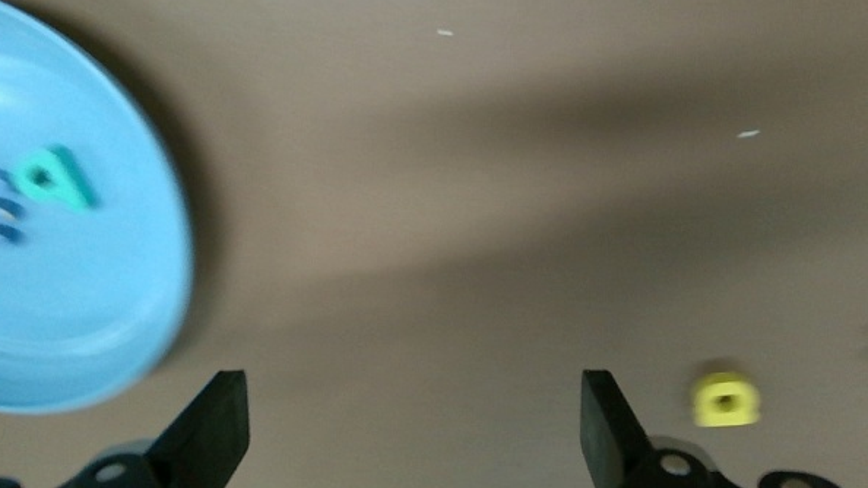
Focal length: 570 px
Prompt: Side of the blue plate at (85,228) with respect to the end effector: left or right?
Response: left

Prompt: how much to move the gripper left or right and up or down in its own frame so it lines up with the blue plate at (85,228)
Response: left by 6.2 in, up by 1.0 in

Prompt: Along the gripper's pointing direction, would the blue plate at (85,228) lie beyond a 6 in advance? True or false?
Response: false

